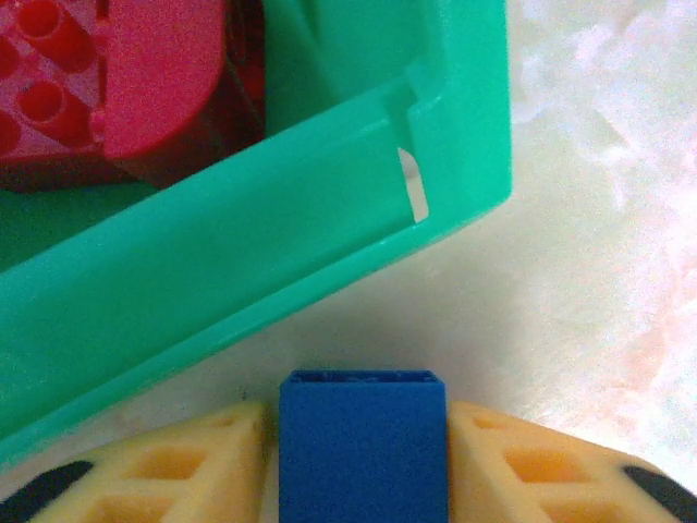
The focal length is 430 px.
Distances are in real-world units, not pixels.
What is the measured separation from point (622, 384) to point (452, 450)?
0.04m

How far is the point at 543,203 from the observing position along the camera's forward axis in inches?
3.89

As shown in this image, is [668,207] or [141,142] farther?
[668,207]

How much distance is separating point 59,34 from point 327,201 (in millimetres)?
62

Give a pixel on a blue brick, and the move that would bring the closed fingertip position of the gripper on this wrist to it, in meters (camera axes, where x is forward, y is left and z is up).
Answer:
(362, 463), offset (-0.017, -0.001, -0.008)

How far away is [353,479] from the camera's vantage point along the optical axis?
78 mm

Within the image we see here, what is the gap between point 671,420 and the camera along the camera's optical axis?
3.67 inches

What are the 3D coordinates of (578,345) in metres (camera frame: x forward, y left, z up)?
(0.095, -0.052, -0.019)

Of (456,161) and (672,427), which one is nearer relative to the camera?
(456,161)

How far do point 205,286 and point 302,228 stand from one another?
0.02 m

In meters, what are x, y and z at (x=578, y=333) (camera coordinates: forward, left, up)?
(0.096, -0.052, -0.016)

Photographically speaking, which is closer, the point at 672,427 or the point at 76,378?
the point at 76,378

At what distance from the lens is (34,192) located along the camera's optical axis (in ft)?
0.32

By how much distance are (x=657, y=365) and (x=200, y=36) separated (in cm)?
11.3

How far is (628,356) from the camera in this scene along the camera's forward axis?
0.311 feet

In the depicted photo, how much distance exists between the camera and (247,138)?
90 millimetres

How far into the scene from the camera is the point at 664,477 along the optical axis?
0.06 meters

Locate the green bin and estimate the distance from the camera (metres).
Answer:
[327,229], 0.063 metres

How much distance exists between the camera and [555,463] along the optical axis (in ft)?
0.23
